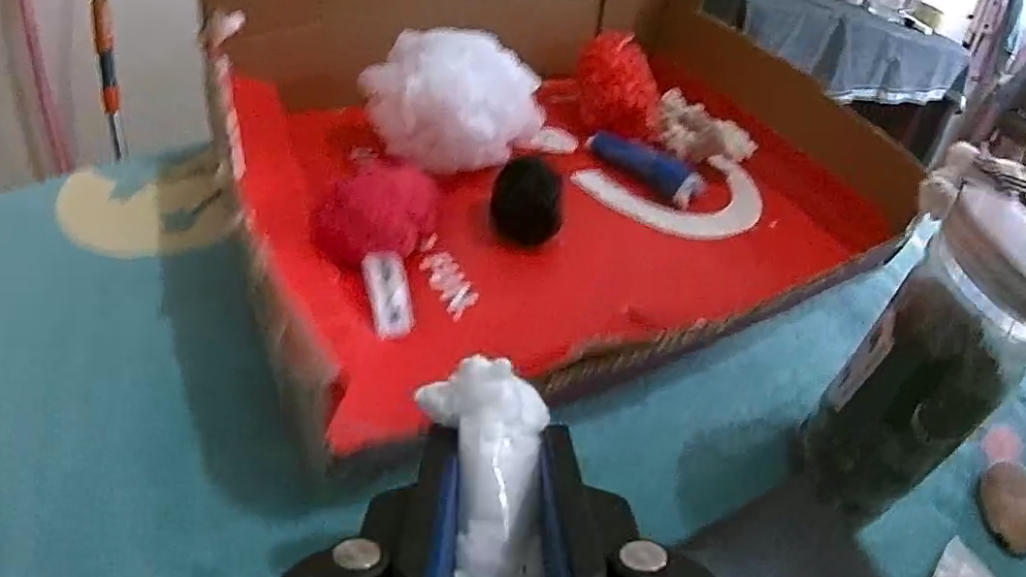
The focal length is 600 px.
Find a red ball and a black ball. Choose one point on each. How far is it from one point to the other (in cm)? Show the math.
Red ball: pixel (375, 208), depth: about 24.1 cm
Black ball: pixel (528, 200), depth: about 27.1 cm
Difference across the image: about 6.5 cm
Depth difference = 27.1 - 24.1 = 3.0 cm
Distance = sqrt(difference across the image^2 + depth difference^2) = sqrt(6.5^2 + 3.0^2) = 7.2 cm
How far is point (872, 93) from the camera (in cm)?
107.8
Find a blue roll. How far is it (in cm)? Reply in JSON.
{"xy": [647, 169], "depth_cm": 33.8}
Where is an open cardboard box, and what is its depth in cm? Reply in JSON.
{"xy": [293, 319], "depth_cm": 15.5}
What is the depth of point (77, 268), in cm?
24.1
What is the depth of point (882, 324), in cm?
17.5
